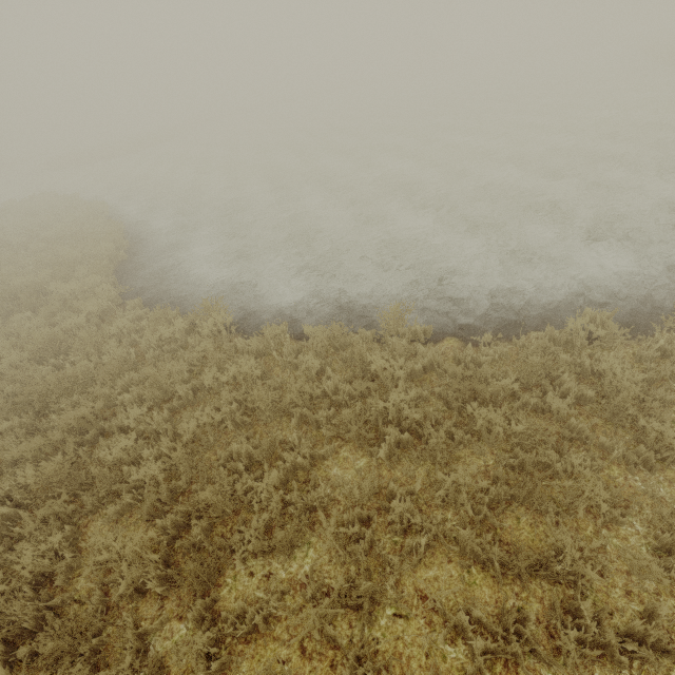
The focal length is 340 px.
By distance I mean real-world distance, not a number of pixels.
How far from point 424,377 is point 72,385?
633cm

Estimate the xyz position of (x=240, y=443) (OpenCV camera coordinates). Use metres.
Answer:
(-1.41, 1.55, 4.93)

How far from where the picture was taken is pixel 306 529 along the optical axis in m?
3.82

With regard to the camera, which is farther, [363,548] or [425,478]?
[425,478]

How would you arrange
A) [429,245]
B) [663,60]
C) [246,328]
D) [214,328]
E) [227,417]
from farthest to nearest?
[663,60], [429,245], [246,328], [214,328], [227,417]

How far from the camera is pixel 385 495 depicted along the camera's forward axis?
4.12 metres

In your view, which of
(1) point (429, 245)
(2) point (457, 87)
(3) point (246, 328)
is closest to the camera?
(3) point (246, 328)

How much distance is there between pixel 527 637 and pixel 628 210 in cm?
1070

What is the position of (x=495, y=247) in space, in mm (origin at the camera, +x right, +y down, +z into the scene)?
(4084, -2336, 8742)

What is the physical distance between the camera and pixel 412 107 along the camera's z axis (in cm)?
3488

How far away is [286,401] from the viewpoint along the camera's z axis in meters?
5.08

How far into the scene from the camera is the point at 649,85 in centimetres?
2158

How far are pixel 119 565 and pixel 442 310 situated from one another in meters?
6.33

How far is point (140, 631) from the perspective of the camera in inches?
130

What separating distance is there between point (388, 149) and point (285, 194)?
27.3 feet

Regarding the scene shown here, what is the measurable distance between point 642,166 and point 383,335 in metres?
12.3

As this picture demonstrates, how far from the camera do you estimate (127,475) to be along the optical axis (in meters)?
4.62

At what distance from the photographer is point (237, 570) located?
375cm

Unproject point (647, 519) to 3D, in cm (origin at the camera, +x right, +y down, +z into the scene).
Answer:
(316, 186, 345)

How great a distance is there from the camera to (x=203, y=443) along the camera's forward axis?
16.3ft

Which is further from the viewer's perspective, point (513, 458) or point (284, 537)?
point (513, 458)

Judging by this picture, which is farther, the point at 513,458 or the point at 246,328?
the point at 246,328
